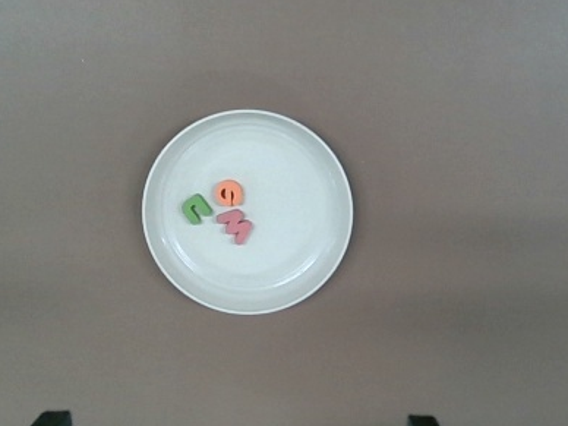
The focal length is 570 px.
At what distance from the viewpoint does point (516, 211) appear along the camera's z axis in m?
0.565

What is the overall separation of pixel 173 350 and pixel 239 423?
0.110 meters

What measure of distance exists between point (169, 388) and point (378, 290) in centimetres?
24.4

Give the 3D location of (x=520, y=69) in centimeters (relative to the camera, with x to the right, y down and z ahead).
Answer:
(22.4, -13.6, 53.6)

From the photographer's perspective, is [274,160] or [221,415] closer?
[274,160]

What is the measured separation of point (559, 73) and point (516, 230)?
6.14 inches

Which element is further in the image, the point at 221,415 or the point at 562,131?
the point at 221,415

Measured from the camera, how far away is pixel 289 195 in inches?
21.78

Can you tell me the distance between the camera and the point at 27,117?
535 millimetres

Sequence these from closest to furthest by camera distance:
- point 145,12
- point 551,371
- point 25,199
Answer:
1. point 145,12
2. point 25,199
3. point 551,371

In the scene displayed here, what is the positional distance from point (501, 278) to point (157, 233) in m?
0.350

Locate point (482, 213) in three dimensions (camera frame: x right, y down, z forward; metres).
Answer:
(0.198, 0.000, 0.565)

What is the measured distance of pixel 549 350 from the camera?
598 millimetres

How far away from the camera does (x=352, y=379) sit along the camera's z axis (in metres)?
0.600

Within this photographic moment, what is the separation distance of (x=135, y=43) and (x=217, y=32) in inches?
3.00

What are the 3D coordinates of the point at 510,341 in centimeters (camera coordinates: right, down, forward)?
(23.9, 13.6, 59.5)

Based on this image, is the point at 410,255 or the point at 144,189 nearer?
the point at 144,189

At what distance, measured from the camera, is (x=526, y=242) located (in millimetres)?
573

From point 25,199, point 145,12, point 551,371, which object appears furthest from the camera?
point 551,371

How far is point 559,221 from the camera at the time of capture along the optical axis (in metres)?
0.569

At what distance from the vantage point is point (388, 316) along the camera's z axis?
0.586 meters

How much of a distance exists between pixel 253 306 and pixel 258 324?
3.0 centimetres

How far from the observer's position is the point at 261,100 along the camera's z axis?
1.762 ft
